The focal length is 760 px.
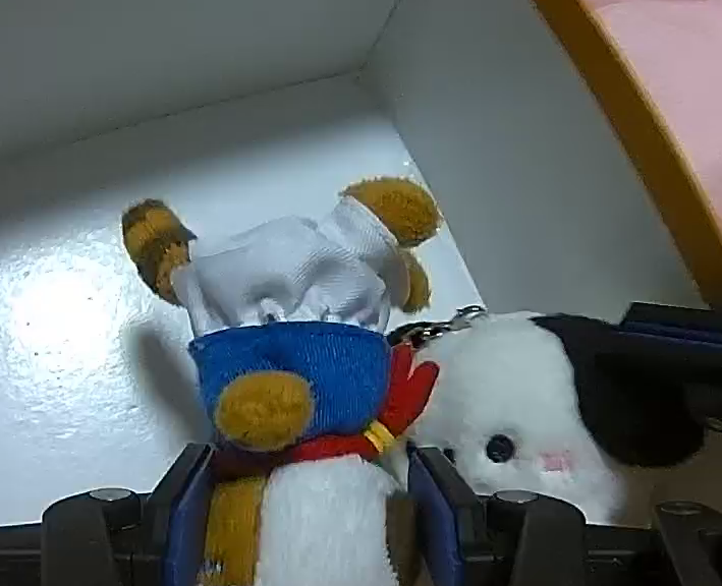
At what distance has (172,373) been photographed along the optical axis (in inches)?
9.34

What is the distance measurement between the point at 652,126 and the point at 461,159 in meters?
0.092

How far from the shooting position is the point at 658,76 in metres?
0.271

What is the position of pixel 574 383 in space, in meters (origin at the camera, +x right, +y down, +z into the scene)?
(0.052, 0.022, 0.181)

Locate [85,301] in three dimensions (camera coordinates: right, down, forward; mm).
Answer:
(-89, 3, 237)

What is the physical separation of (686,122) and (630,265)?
8.7 centimetres

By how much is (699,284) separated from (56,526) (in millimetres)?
168

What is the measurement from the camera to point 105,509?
0.332ft

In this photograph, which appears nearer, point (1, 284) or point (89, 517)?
point (89, 517)

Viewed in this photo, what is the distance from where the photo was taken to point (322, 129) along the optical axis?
28.5 cm

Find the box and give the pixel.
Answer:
(559, 97)

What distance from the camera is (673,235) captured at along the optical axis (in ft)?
0.644

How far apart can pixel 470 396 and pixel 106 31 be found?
0.147m

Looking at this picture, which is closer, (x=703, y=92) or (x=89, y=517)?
(x=89, y=517)

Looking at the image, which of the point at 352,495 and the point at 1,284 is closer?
the point at 352,495

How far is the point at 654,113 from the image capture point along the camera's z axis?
187 millimetres

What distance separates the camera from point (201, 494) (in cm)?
13.4

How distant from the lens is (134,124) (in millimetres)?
262
